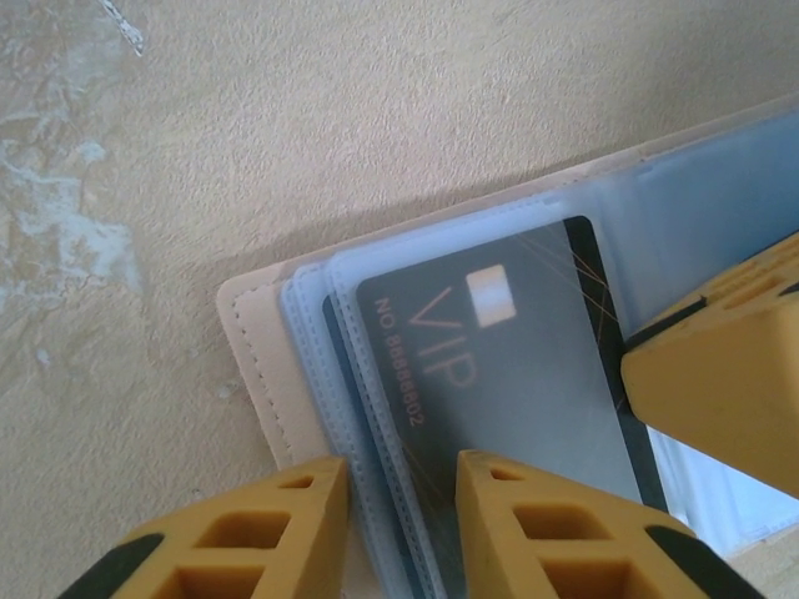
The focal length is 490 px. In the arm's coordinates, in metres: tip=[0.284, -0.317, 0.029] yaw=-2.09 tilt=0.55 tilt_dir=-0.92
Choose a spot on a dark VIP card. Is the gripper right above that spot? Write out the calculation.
Dark VIP card: pixel (495, 337)
Where the gripper would land: (394, 468)
Gap right in the image ≈ 0.020 m
Gap up in the image ≈ 0.027 m
Image right, in the arm's axes = (cos(yaw), sin(yaw)) = (cos(-2.09), sin(-2.09)) = (-0.496, -0.868)
Image up, in the arm's axes = (-sin(yaw), cos(yaw)) = (0.868, -0.496)
Move = gap right × image right + gap up × image up = 0.020 × (-0.496, -0.868) + 0.027 × (0.868, -0.496) = (0.014, -0.031) m
New position = tip + move = (0.284, -0.317) + (0.014, -0.031) = (0.298, -0.348) m
Distance to move = √(0.014² + (-0.031)²) = 0.034 m
Lined up (within 0.02 m)? 0.034 ≥ 0.02, so no
